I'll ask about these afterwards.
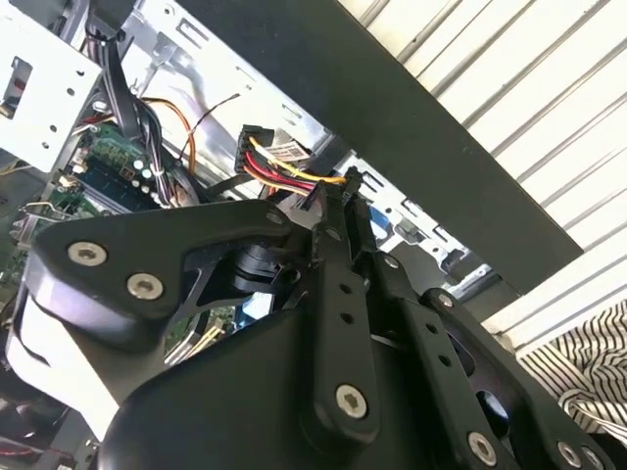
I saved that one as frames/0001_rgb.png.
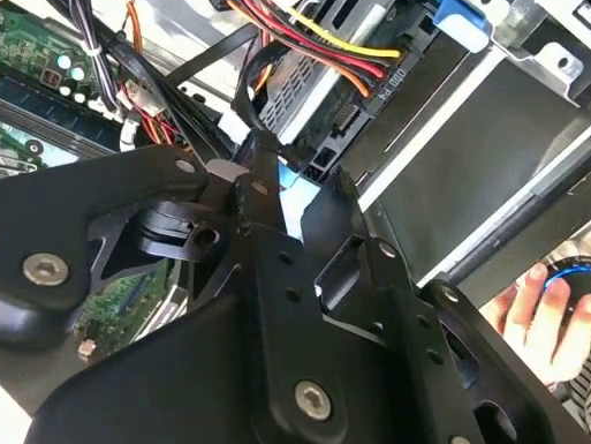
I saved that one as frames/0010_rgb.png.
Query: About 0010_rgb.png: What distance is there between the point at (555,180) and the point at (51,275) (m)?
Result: 0.161 metres.
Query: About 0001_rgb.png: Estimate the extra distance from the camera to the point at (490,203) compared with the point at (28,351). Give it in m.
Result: 0.101 metres.
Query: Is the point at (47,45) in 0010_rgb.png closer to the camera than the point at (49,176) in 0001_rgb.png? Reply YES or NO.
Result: YES.
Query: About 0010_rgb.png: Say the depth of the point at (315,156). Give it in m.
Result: 0.165 metres.
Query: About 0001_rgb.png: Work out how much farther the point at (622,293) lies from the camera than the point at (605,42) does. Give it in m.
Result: 0.140 metres.
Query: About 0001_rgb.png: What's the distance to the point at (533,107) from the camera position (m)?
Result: 0.318 metres.
